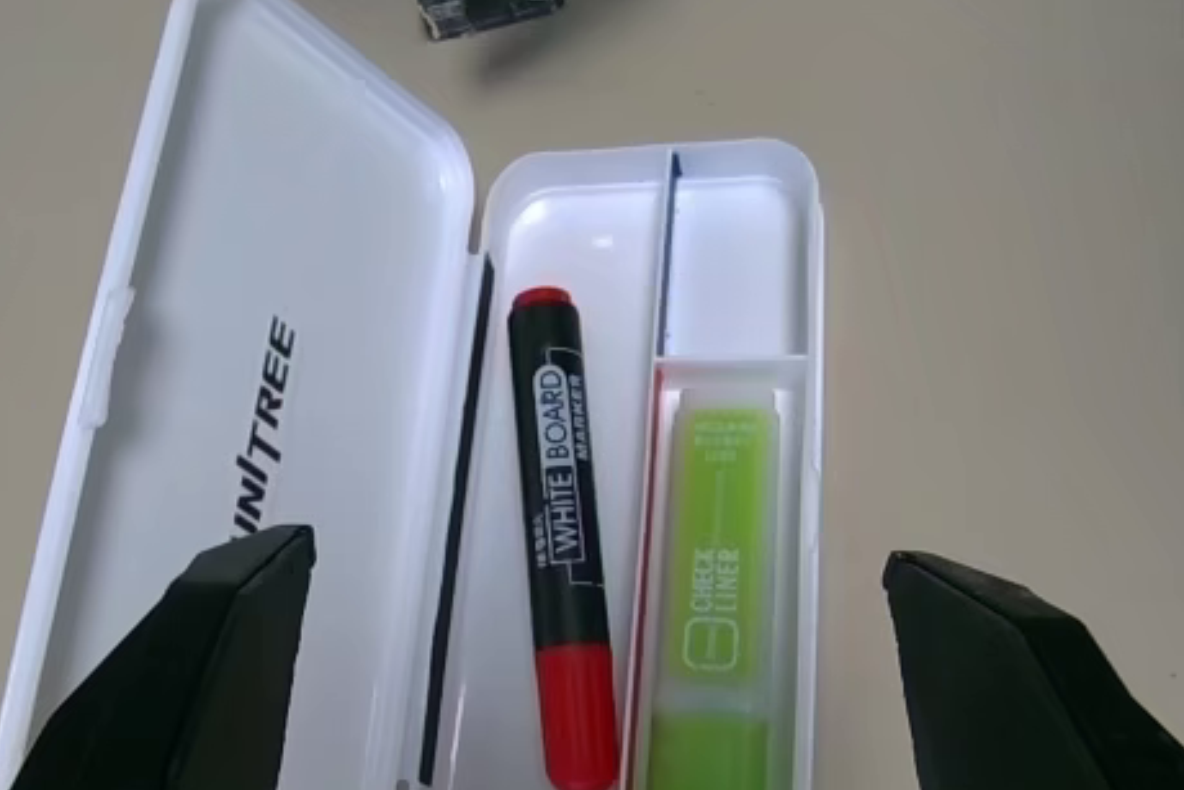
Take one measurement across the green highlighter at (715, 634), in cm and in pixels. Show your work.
Real size ≈ 2.3 cm
Edges: (662, 632), (768, 637)
Size in pixels = √((768 - 662)² + (637 - 632)²) = 106 px
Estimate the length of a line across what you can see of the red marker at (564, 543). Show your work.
Real size ≈ 1.6 cm
Edges: (528, 547), (597, 540)
Size in pixels = √((597 - 528)² + (547 - 540)²) = 69 px
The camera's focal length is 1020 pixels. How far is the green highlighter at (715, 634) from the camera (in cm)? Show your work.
Distance = focal length · real size / size in pixels = 1020 · 2.3 / 106 = 22.1 cm
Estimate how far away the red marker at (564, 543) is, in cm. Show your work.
Distance = focal length · real size / size in pixels = 1020 · 1.6 / 69 = 23.7 cm
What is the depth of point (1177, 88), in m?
0.246
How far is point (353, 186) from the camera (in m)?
0.245
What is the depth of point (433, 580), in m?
0.244
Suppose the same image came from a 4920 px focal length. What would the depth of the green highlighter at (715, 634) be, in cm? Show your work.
Distance = focal length · real size / size in pixels = 4920 · 2.3 / 106 = 106.8 cm
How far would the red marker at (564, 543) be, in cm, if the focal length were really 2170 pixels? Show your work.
Distance = focal length · real size / size in pixels = 2170 · 1.6 / 69 = 50.3 cm
